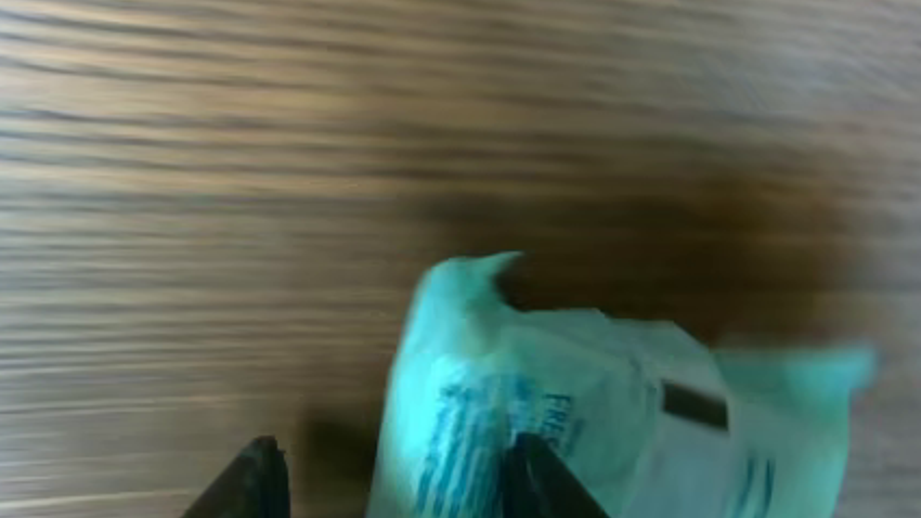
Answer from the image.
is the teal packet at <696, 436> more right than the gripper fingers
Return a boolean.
True
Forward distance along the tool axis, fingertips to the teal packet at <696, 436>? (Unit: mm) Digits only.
8
